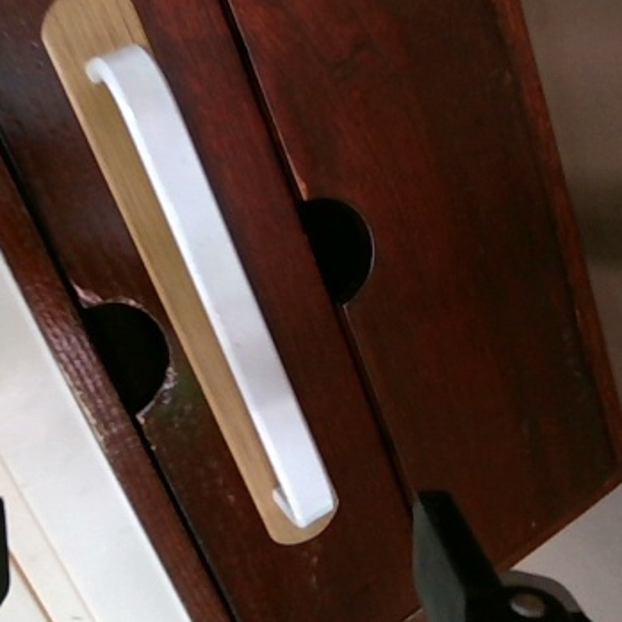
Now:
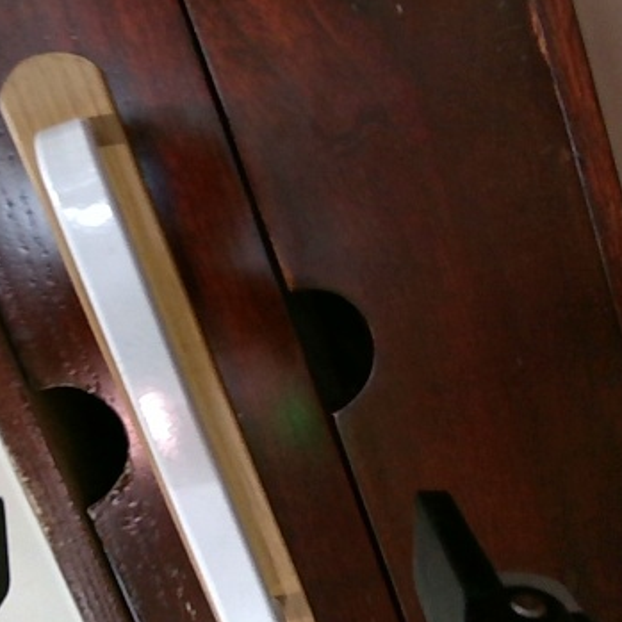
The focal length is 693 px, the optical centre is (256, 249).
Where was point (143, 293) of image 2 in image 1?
[210, 197]
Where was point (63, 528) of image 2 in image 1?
[115, 435]
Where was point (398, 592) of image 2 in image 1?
[397, 456]
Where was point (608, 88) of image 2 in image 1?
[539, 19]
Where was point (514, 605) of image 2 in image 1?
on the gripper
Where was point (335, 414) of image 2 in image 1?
[344, 305]
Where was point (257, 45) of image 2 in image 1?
out of view
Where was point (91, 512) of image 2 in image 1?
[140, 417]
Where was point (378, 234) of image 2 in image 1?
[371, 147]
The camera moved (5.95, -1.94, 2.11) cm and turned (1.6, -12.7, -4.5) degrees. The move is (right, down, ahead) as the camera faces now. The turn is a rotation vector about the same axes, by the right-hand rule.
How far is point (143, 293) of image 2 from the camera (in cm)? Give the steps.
Same point in image 1: (210, 197)
Lens distortion: small
With the camera's turn undone = (210, 197) rotated by (-1.6, 12.7, 4.5) degrees = (368, 219)
Disparity in x = 368 − 143 = 225 px
Pixels from centre = 368 − 256 = 112 px
Depth = (focal length × move right − pixels from centre × move ahead) ÷ disparity = (693 × 5.95 − 112 × 2.11) ÷ 225 = (4123.35 − 236.32) ÷ 225 = 3887.03 ÷ 225 = 17.3 cm
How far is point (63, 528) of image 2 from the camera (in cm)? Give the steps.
Same point in image 1: (115, 435)
Lens distortion: small
With the camera's turn undone = (115, 435) rotated by (-1.6, 12.7, 4.5) degrees = (255, 446)
Disparity in x = 255 − 63 = 192 px
Pixels from centre = 255 − 256 = -1 px
Depth = (focal length × move right − pixels from centre × move ahead) ÷ disparity = (693 × 5.95 − (-1) × 2.11) ÷ 192 = (4123.35 − (-2.11)) ÷ 192 = 4125.46 ÷ 192 = 21.5 cm
